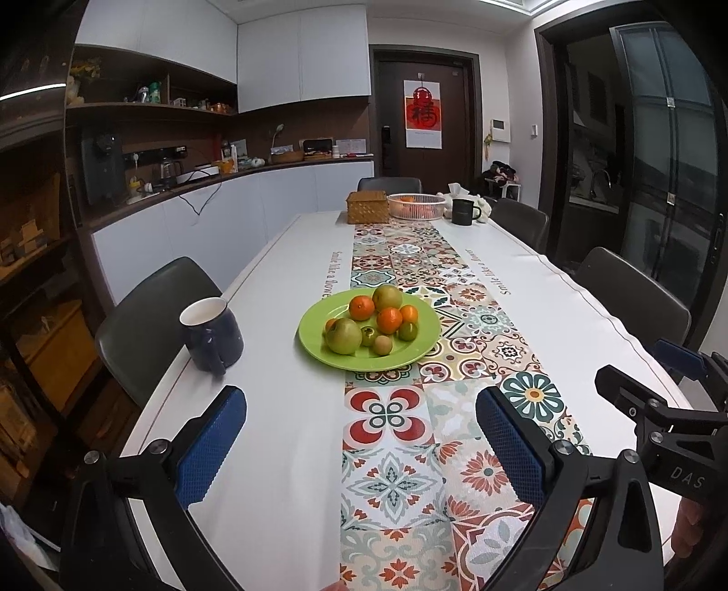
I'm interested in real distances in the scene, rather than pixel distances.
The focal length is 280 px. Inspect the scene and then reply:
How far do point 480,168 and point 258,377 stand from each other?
2.472 metres

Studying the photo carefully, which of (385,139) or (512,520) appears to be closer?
(512,520)

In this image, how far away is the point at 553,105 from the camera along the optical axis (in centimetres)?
120.2

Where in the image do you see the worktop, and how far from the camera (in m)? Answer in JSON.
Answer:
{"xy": [282, 455], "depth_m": 0.260}

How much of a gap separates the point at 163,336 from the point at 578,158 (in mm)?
3235

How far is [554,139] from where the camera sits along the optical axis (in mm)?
1345

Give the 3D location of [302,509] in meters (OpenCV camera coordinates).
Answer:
(-0.054, 0.186, 0.207)

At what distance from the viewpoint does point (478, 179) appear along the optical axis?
212.0 centimetres

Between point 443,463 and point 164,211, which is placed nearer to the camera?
point 443,463

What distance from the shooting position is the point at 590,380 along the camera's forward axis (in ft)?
1.001

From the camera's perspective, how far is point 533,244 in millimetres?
801

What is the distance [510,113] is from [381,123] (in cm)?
118.1

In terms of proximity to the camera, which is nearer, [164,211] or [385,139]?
[164,211]

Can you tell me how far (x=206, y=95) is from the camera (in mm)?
1424

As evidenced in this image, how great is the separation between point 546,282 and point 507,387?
1.313ft

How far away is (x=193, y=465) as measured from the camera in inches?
2.49

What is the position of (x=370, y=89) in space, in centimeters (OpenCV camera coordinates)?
(6.6, -155.9, 153.2)

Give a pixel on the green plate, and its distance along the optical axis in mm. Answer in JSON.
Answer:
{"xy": [319, 350], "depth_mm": 381}

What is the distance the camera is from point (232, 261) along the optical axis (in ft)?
4.960
